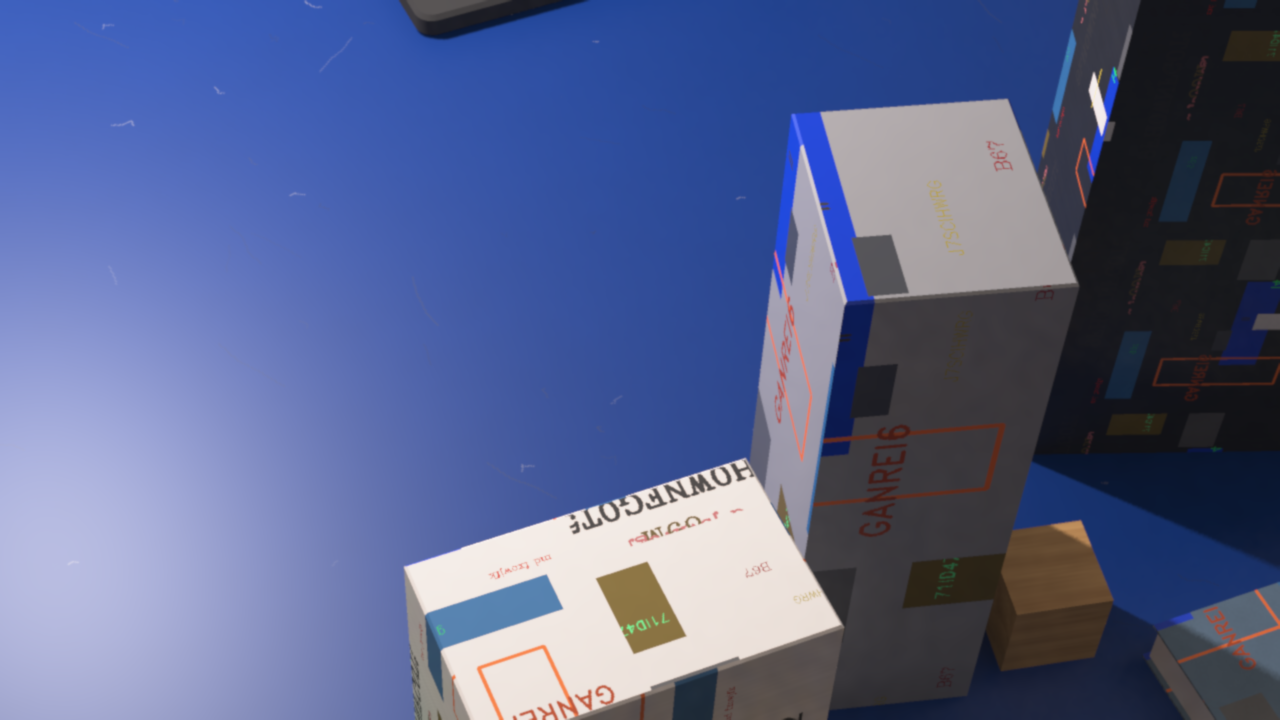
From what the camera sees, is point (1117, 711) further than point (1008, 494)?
Yes

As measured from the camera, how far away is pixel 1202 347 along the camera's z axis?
0.800m

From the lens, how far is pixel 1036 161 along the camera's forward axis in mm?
953

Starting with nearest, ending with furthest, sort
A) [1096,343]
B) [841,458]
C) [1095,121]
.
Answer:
1. [841,458]
2. [1095,121]
3. [1096,343]

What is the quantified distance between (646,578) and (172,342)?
1.084 ft

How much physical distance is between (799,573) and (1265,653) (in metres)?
0.240

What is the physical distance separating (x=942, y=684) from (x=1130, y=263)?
161 millimetres

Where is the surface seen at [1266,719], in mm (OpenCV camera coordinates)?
(213, 122, 745)

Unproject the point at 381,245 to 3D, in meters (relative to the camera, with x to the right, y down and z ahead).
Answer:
(-0.107, -0.047, 0.904)

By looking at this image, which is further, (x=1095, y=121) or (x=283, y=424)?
(x=283, y=424)

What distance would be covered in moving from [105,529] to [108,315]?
0.107m

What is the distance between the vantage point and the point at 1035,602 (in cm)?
75.5

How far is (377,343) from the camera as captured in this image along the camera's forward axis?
0.869m

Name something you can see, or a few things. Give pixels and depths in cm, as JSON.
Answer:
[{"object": "block", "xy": [1048, 598], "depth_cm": 75.6}]

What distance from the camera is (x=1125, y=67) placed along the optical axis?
69.5 cm

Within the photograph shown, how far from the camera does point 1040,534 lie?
774 mm

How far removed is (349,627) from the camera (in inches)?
30.68

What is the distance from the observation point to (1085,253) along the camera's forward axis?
0.759 m
